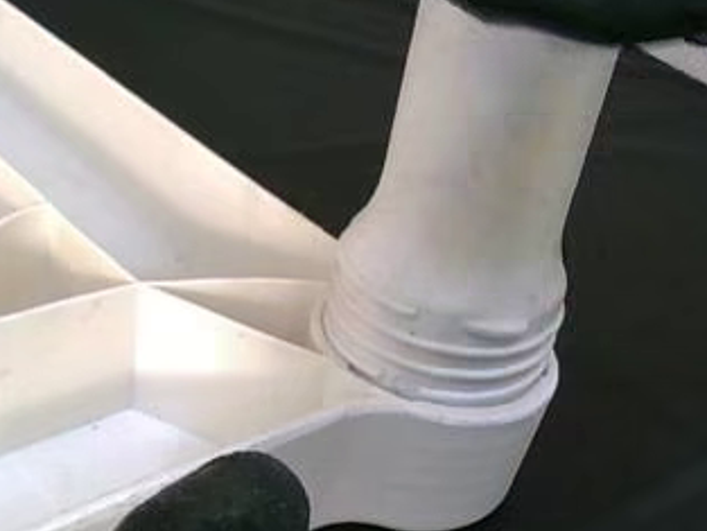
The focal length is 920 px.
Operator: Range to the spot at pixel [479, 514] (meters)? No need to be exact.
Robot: 0.25 meters.
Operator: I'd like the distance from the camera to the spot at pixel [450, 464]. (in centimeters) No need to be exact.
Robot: 23 centimeters.
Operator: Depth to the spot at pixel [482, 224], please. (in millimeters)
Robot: 205 millimeters.
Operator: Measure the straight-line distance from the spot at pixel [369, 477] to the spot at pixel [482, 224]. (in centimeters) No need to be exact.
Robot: 7 centimeters.
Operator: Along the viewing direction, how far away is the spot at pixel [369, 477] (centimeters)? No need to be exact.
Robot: 23 centimeters.
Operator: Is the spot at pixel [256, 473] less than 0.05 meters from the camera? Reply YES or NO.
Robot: NO.
